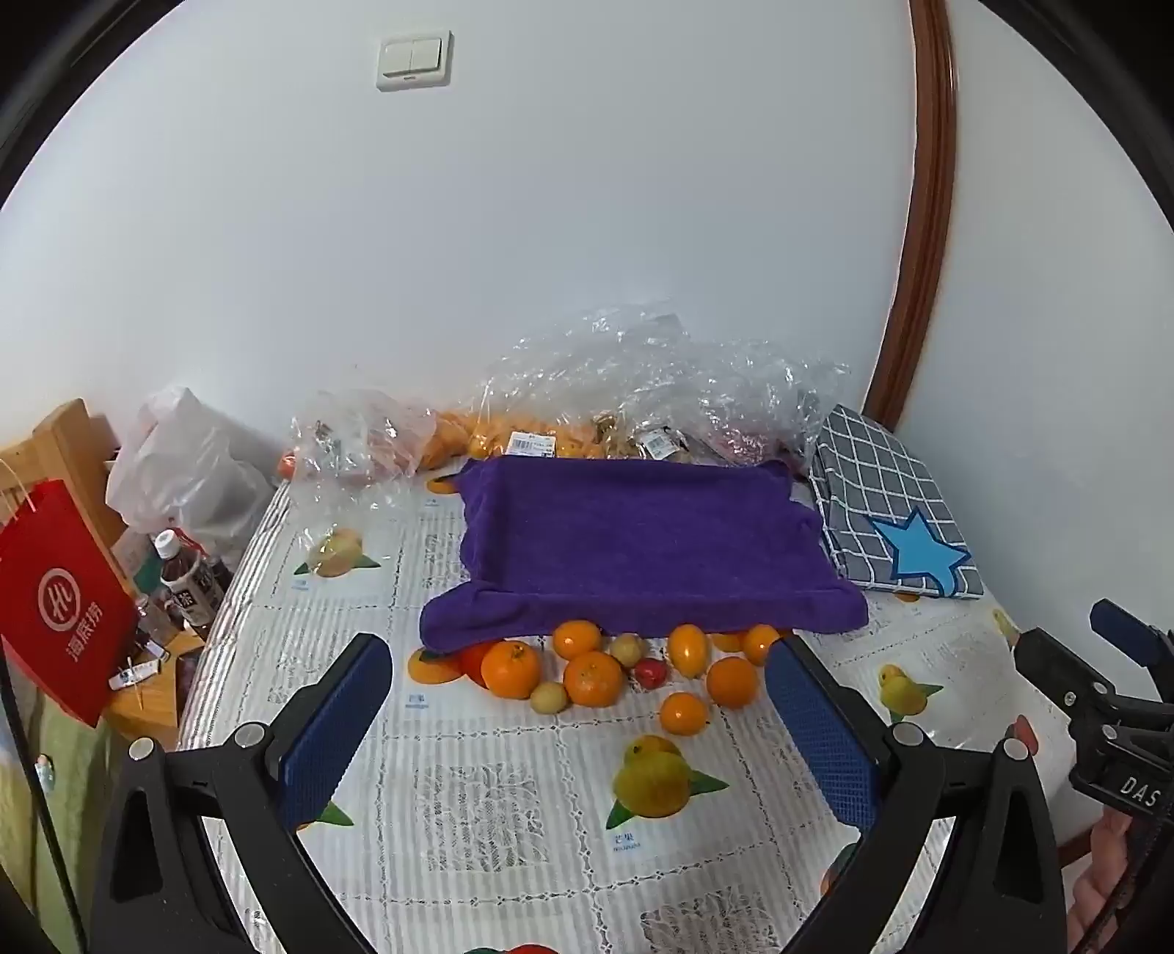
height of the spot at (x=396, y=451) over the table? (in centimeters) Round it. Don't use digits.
five centimetres
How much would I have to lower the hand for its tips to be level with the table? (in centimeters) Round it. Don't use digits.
nineteen centimetres
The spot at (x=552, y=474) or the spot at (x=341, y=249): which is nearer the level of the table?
the spot at (x=552, y=474)
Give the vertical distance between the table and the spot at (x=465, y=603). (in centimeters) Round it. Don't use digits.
three centimetres
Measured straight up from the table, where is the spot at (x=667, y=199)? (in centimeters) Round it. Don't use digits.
thirty-three centimetres
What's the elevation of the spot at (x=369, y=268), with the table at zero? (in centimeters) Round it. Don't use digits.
twenty-three centimetres
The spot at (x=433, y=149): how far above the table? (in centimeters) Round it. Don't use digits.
thirty-nine centimetres
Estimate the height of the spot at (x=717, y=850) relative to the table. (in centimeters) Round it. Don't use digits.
zero centimetres
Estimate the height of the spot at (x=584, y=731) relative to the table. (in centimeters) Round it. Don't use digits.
zero centimetres
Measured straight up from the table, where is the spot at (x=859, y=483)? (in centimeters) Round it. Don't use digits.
four centimetres
